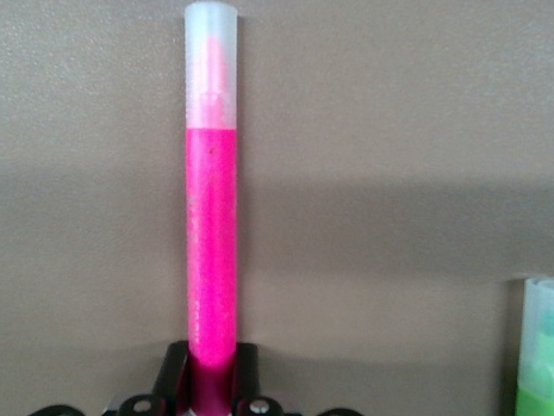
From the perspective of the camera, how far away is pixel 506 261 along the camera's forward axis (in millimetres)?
151

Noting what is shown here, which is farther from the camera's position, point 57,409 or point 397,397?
point 397,397

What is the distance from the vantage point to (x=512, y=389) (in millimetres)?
158

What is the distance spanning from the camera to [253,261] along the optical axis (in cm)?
15.1

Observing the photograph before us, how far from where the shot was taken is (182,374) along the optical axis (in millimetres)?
138

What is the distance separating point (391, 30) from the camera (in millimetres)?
140

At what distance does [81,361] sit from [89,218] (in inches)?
2.01

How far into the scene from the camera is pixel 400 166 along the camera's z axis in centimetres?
14.6

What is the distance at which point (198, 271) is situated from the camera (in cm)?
14.0

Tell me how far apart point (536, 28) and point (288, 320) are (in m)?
0.117

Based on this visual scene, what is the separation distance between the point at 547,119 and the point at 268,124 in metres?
0.085

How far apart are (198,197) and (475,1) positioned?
0.100 metres

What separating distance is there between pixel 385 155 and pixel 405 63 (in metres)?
0.028

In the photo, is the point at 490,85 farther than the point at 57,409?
Yes

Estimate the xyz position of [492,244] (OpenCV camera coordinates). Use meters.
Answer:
(0.068, 0.012, 0.150)

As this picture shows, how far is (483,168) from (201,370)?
10.8 cm

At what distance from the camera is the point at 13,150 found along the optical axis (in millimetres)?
145

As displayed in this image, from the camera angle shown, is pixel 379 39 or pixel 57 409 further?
pixel 379 39

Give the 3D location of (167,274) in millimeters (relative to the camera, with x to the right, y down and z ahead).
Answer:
(-37, 22, 151)

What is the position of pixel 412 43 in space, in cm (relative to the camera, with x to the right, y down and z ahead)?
(4.1, -4.9, 14.1)

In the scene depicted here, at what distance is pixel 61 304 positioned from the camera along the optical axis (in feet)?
0.501
